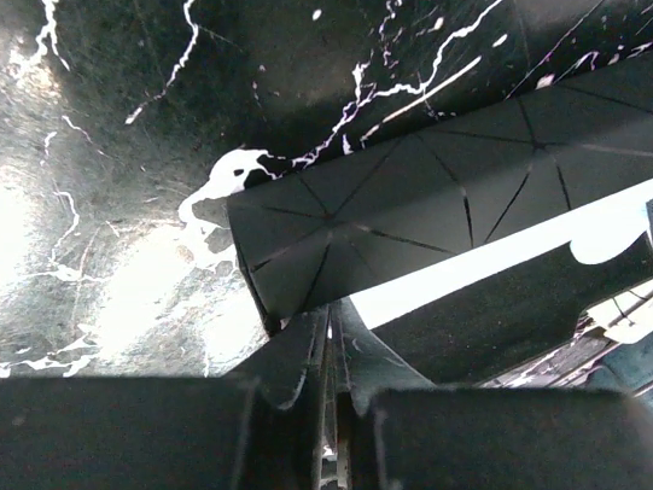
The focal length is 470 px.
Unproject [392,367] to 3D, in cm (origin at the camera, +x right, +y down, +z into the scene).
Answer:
(1.2, 2.2, 8.6)

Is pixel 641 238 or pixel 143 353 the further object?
pixel 641 238

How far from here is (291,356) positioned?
0.09 meters

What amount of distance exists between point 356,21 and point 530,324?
155 mm

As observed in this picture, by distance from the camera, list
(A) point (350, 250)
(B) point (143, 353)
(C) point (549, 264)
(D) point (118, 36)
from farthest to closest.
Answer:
(C) point (549, 264) → (B) point (143, 353) → (A) point (350, 250) → (D) point (118, 36)

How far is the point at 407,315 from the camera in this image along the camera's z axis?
0.18m

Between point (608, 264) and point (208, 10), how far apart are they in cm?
18.2

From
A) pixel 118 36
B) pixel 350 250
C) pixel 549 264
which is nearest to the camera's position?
pixel 118 36

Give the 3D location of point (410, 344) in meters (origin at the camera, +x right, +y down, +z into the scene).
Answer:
(0.033, 0.039, 0.186)

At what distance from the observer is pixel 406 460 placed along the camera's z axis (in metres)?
0.03

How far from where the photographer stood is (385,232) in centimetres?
11.2

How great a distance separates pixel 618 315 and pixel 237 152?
21.2cm

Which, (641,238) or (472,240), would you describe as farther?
(641,238)

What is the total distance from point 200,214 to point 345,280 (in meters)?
0.04

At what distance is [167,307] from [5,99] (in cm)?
7.7

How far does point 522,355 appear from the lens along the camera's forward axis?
0.691 ft

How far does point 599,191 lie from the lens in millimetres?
125

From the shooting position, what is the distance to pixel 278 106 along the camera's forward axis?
107mm

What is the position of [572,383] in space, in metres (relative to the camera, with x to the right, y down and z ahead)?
(0.191, 0.107, 0.361)

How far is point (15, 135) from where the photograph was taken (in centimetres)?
9.1

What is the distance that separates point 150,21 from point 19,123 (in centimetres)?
3.2

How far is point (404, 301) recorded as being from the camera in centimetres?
16.5

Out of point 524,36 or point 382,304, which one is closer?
point 524,36
